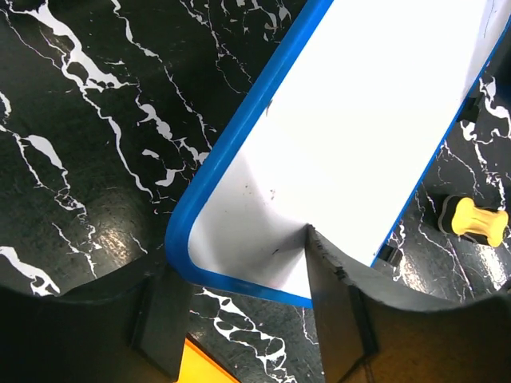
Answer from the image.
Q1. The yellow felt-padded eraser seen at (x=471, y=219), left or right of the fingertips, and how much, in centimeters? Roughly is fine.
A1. right by 21

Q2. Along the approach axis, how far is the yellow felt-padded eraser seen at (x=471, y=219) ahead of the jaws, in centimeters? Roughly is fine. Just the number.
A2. 9

